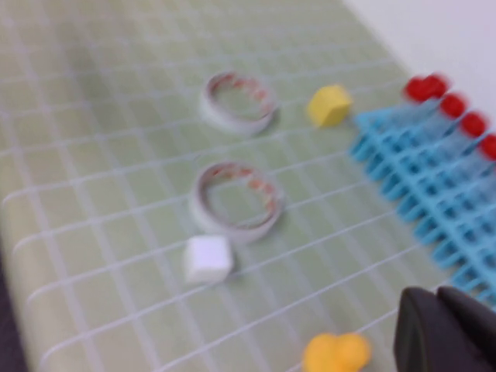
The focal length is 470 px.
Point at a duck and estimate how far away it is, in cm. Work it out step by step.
Location: (335, 354)
Opposite edges: (304, 352), (370, 352)
Apparent size = 370 - 304 = 66 px
True size ≈ 5.5 cm
Distance from the camera = focal length × true size / apparent size = 470 × 5.5 / 66 = 39.2 cm
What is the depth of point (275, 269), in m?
0.458
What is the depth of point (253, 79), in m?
0.613
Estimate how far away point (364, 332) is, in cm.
44.5
